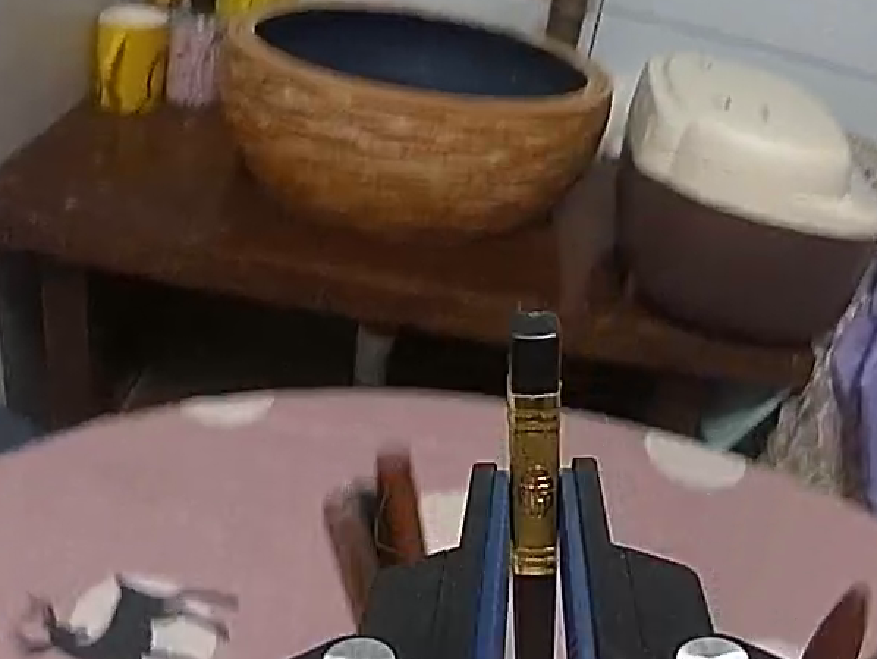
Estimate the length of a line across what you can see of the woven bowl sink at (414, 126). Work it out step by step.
True size ≈ 35.4 cm
Edges: (215, 86), (590, 163)
Size in the image = √((590 − 215)² + (163 − 86)²) = 383 px
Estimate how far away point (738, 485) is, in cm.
58.3
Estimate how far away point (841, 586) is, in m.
0.51
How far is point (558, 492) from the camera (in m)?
0.12
